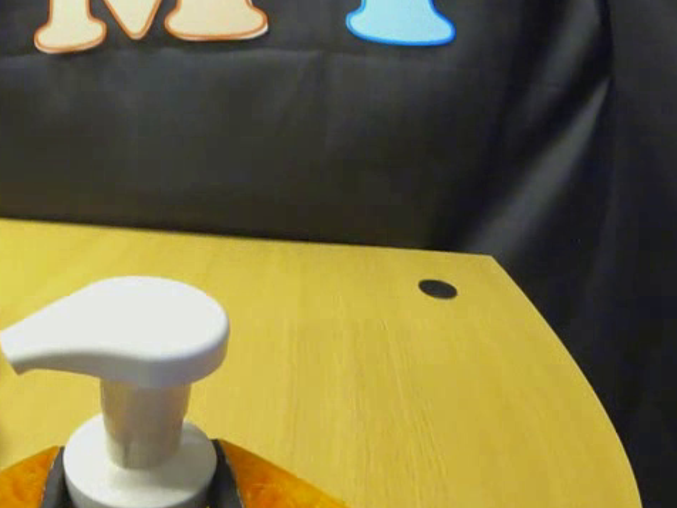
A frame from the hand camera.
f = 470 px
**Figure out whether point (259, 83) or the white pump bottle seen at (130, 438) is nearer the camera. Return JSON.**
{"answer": "white pump bottle seen at (130, 438)"}

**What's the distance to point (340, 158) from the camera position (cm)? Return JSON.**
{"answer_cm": 71.5}

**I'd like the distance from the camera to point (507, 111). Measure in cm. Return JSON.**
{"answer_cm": 74.1}

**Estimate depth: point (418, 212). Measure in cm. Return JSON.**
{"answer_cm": 77.6}

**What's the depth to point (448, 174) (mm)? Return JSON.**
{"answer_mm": 759}

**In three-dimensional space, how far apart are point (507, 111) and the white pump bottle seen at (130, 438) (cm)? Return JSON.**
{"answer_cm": 81.0}

